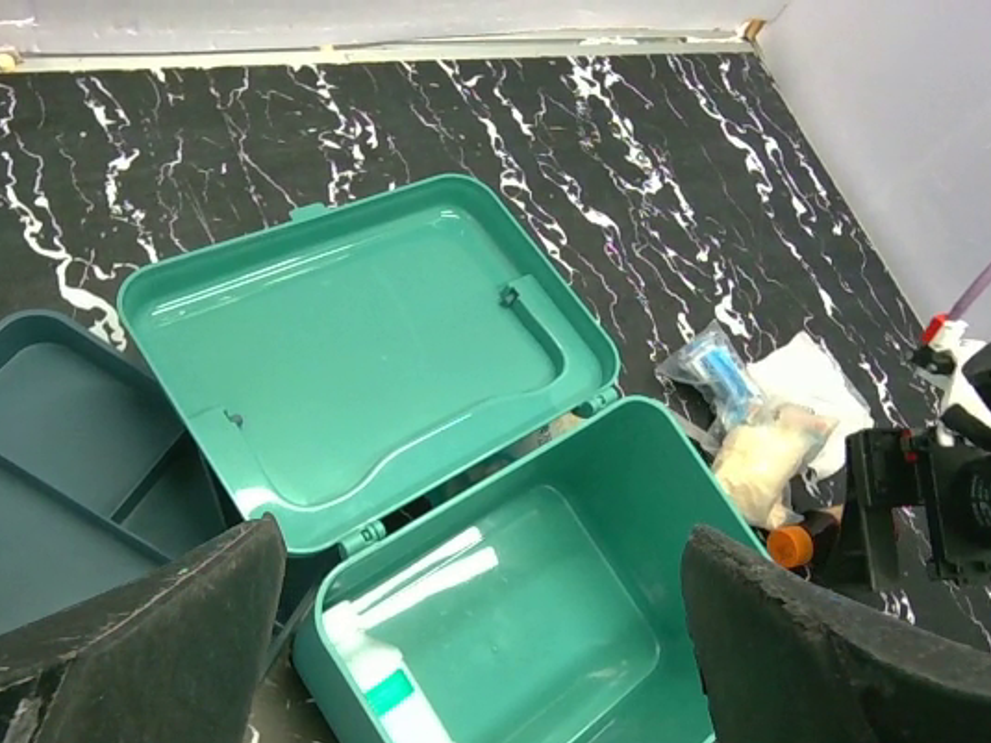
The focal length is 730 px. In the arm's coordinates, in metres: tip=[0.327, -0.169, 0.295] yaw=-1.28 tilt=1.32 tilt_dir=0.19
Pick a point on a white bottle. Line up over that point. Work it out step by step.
White bottle: at (378, 667)
Going straight down, the gripper lands at: (329, 654)
Offset right in the image ≈ 0.039 m
Offset up in the image ≈ 0.007 m
Image right, in the arm's axes = (cos(yaw), sin(yaw)) = (cos(-1.28), sin(-1.28)) = (0.287, -0.958)
Image up, in the arm's axes = (-sin(yaw), cos(yaw)) = (0.958, 0.287)
Move = offset right · image right + offset up · image up = 0.039 · (0.287, -0.958) + 0.007 · (0.958, 0.287) = (0.018, -0.035) m
Target = tip + move = (0.327, -0.169) + (0.018, -0.035) = (0.345, -0.204) m
Distance to move = √(0.018² + (-0.035)²) = 0.039 m
Lined up before the move (within 0.02 m)? 0.039 ≥ 0.02, so no
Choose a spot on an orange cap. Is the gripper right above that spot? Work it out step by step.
Orange cap: at (790, 545)
Going straight down, the gripper lands at: (329, 654)
Offset right in the image ≈ 0.315 m
Offset up in the image ≈ 0.103 m
Image right, in the arm's axes = (cos(yaw), sin(yaw)) = (cos(-1.28), sin(-1.28)) = (0.287, -0.958)
Image up, in the arm's axes = (-sin(yaw), cos(yaw)) = (0.958, 0.287)
Move = offset right · image right + offset up · image up = 0.315 · (0.287, -0.958) + 0.103 · (0.958, 0.287) = (0.189, -0.272) m
Target = tip + move = (0.327, -0.169) + (0.189, -0.272) = (0.516, -0.441) m
Distance to move = √(0.189² + (-0.272)²) = 0.331 m
Lined up (within 0.02 m)? 0.331 ≥ 0.02, so no
